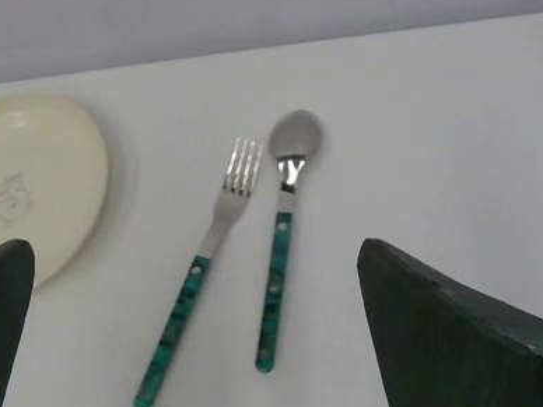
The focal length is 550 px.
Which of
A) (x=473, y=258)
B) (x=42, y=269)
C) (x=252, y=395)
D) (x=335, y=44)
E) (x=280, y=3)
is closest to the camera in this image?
(x=252, y=395)

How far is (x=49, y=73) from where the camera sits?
0.516 metres

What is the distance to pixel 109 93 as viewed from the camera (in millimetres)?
494

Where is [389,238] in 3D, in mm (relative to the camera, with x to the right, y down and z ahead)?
(84, 25, 409)

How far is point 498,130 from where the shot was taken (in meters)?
0.436

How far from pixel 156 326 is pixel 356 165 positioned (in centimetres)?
19.5

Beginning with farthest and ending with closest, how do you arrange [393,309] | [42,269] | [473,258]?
[42,269], [473,258], [393,309]

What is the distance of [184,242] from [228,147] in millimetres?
89

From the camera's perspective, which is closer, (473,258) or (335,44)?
(473,258)

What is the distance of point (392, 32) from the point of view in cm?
48.6

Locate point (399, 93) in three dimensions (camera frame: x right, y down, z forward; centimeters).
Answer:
(10.4, -9.1, 45.9)

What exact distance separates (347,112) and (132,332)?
0.796ft

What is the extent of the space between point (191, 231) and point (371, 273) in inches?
11.58

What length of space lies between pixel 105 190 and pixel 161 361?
5.80 inches

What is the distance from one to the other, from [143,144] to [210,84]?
0.268ft

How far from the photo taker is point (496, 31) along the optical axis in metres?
0.474

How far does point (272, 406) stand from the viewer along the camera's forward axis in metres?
0.369

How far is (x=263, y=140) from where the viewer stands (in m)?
0.454

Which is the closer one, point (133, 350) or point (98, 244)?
point (133, 350)

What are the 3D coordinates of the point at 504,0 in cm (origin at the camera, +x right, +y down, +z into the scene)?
(19.1, -16.8, 46.5)

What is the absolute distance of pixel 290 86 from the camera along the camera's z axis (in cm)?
47.4

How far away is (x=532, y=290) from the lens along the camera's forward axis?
385 millimetres

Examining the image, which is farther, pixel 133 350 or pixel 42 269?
pixel 42 269
